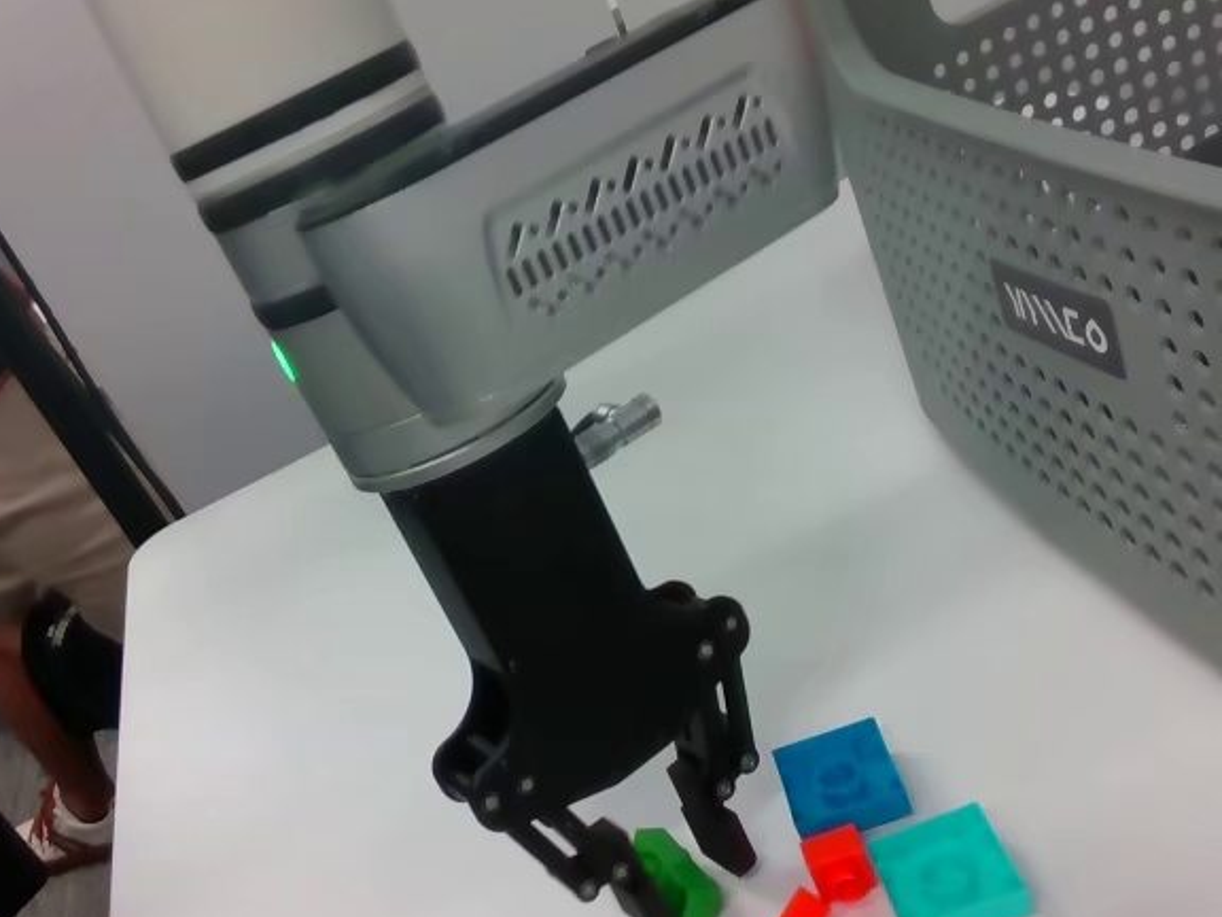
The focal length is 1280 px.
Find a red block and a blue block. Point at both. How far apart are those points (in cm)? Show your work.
Red block: pixel (836, 858), depth: about 33.9 cm
Blue block: pixel (843, 780), depth: about 36.6 cm
Difference in the image plane: about 1.7 cm
Depth difference = 36.6 - 33.9 = 2.7 cm
Total distance = sqrt(difference in the image plane^2 + depth difference^2) = sqrt(1.7^2 + 2.7^2) = 3.2 cm
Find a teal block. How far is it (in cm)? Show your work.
Position in the image: (955, 886)
Edge pixels: (891, 902), (1007, 855)
Size in the image = sqrt((1007 - 891)^2 + (902 - 855)^2) = 125 px
Actual size: about 3.1 cm
Distance = focal length * actual size / size in the image = 1280 * 3.1 / 125 = 31.7 cm
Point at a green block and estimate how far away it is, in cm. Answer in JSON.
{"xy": [686, 886], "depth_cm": 35.1}
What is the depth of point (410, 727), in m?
0.486
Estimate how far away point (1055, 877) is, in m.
0.326
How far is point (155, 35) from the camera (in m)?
0.230
